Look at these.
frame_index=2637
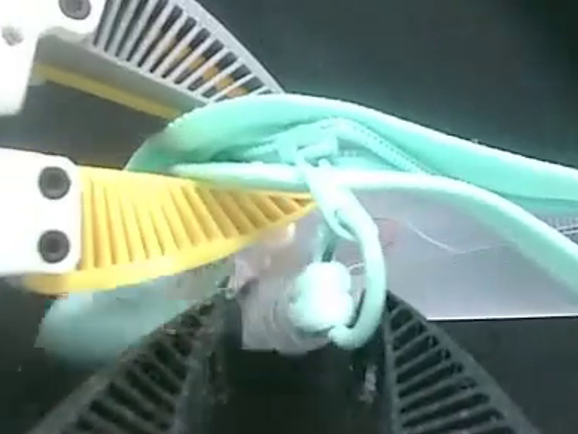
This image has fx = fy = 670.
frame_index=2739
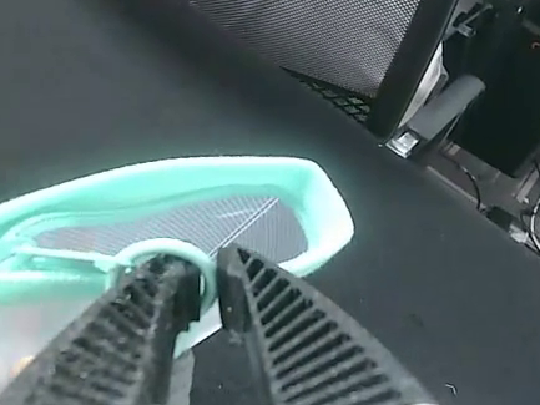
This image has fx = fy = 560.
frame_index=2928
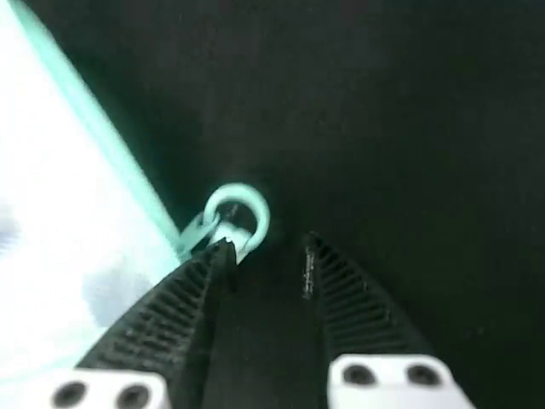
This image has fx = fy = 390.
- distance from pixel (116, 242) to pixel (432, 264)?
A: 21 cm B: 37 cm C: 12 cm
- C
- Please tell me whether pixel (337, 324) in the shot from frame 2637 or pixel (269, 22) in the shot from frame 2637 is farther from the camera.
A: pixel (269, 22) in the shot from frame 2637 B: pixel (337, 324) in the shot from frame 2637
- A
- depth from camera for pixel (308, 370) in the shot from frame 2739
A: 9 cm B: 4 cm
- A
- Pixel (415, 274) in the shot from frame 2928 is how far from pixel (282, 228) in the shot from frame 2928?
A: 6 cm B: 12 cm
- A
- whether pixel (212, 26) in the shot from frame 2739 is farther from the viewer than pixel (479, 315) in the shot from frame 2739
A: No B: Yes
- B
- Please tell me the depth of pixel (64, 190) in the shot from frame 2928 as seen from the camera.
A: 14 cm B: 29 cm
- A
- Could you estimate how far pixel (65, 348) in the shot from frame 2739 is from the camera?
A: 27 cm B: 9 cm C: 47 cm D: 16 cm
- B
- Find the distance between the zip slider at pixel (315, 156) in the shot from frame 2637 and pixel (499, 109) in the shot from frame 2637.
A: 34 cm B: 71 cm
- A
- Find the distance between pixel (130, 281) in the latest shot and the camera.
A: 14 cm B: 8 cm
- A
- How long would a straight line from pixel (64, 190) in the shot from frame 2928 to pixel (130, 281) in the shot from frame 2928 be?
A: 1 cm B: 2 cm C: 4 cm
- C
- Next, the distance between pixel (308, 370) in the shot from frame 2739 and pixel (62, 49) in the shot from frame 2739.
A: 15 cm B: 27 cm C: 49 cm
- C
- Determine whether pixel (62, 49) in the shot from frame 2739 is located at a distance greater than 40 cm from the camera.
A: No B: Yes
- B
